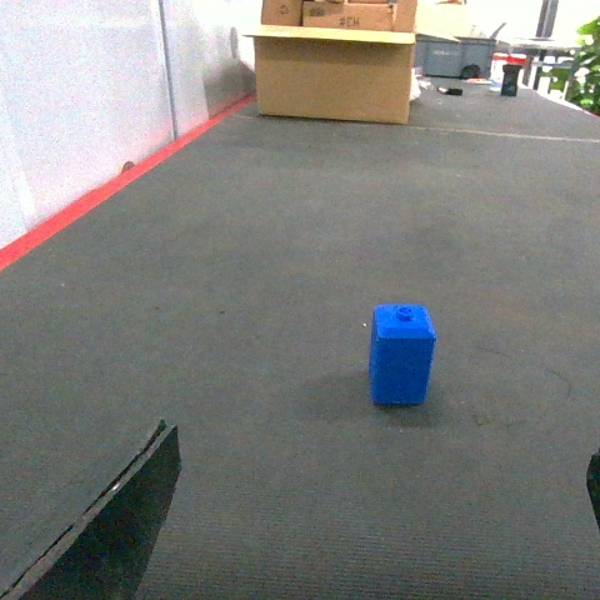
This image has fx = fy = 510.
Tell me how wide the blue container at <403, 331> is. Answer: around 4.9cm
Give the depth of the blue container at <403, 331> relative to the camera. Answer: around 39.1cm
